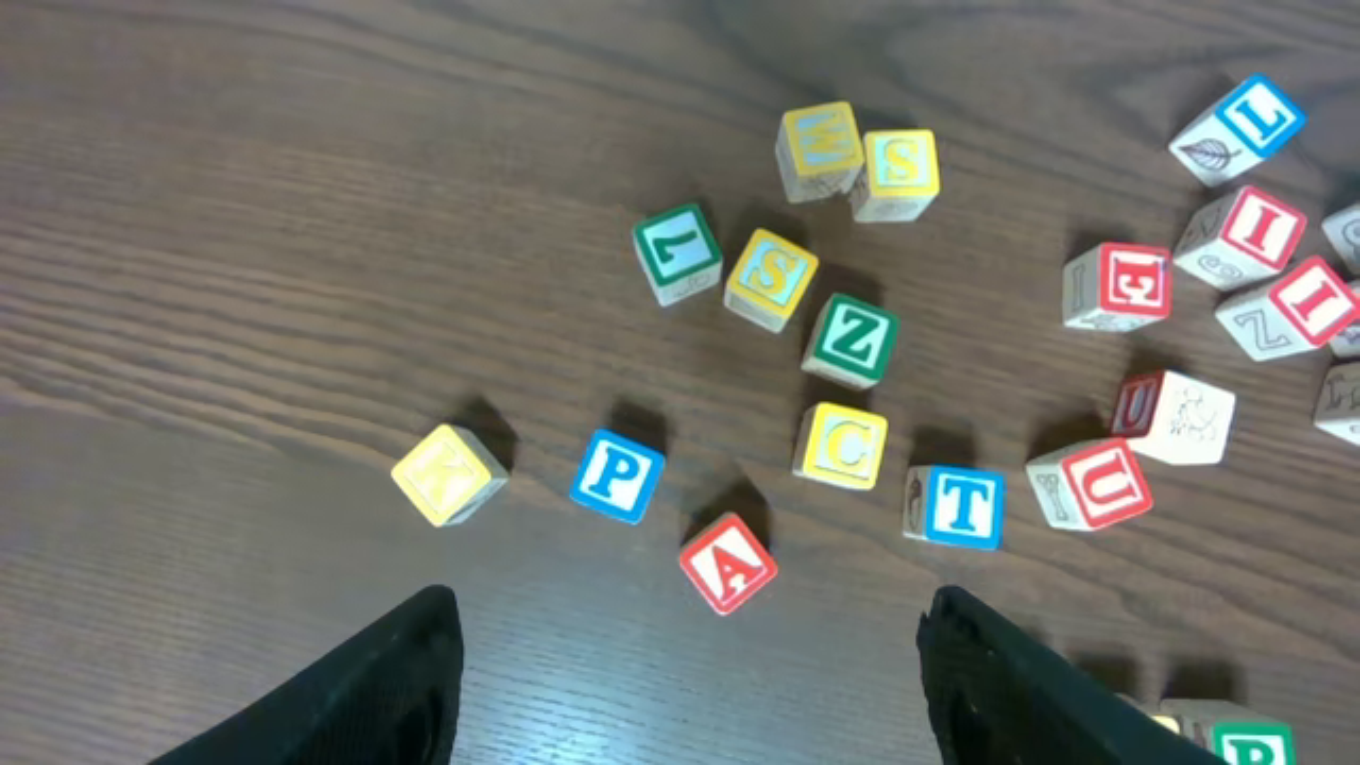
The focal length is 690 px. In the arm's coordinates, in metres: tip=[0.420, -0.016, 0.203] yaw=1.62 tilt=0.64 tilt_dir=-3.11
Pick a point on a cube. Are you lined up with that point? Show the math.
Cube: at (725, 562)
Going straight down, the gripper lands at: (672, 547)
Gap right in the picture ≈ 0.021 m
Gap up in the picture ≈ -0.004 m
Picture right, in the arm's axes = (cos(yaw), sin(yaw)) = (cos(1.62), sin(1.62)) = (-0.049, 0.999)
Picture up, in the arm's axes = (-sin(yaw), cos(yaw)) = (-0.999, -0.049)
Move = gap right * picture right + gap up * picture up = 0.021 * (-0.049, 0.999) + (-0.004) * (-0.999, -0.049) = (0.003, 0.021) m
New position = tip + move = (0.420, -0.016) + (0.003, 0.021) = (0.423, 0.005) m
Distance to move = sqrt(0.003^2 + 0.021^2) = 0.021 m
Lined up (within 0.02 m)? 0.021 >= 0.02, so no
